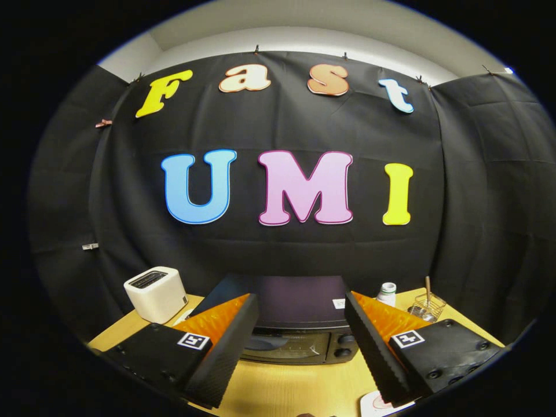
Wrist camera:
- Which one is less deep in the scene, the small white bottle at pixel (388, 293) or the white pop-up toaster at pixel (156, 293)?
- The small white bottle, by the look of it.
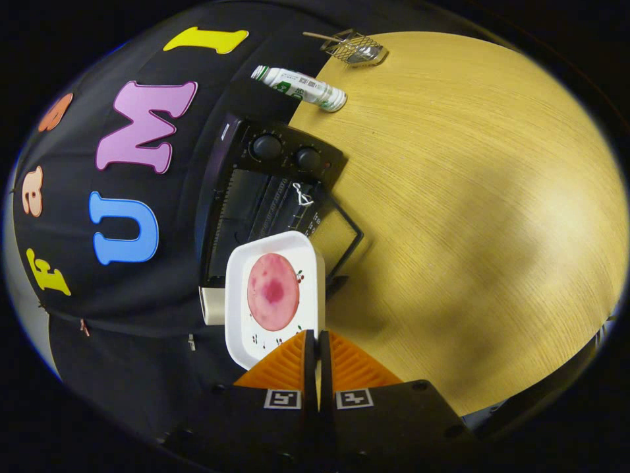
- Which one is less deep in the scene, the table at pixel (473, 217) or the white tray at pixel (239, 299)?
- The table, by the look of it.
